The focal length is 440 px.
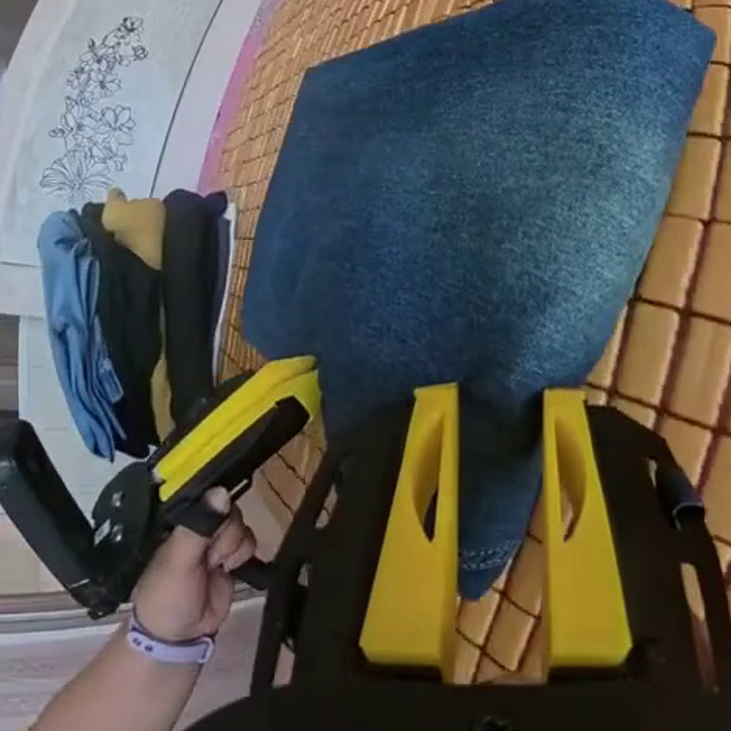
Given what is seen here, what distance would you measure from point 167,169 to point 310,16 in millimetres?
547

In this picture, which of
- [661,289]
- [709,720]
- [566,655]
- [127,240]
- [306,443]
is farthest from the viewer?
[127,240]

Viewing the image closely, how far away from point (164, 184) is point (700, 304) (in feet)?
3.736

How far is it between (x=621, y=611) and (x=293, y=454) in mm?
393

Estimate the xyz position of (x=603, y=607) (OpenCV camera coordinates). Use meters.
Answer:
(0.035, 0.039, 0.055)

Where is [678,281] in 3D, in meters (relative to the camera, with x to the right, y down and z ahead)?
(0.130, -0.039, 0.150)

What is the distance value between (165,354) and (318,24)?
0.524 metres

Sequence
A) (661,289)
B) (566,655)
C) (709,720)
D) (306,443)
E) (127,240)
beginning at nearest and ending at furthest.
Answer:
(709,720) → (566,655) → (661,289) → (306,443) → (127,240)

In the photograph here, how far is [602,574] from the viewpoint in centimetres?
5.9

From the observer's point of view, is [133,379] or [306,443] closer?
[306,443]

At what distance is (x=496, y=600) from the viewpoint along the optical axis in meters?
0.218

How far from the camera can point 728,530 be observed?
122 millimetres

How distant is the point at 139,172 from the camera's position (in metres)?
0.959

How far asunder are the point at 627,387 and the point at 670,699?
0.156 metres

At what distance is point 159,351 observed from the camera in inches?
24.16

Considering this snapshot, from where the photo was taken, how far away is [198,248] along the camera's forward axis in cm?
59.8

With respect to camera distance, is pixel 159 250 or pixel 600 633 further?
pixel 159 250

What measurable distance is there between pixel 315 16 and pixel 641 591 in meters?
0.792

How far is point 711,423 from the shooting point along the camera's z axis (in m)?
0.134

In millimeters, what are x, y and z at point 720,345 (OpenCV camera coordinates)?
(139, -10, 133)

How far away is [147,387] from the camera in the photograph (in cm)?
62.0

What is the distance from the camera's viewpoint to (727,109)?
131 mm

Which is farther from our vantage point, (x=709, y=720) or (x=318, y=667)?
(x=318, y=667)
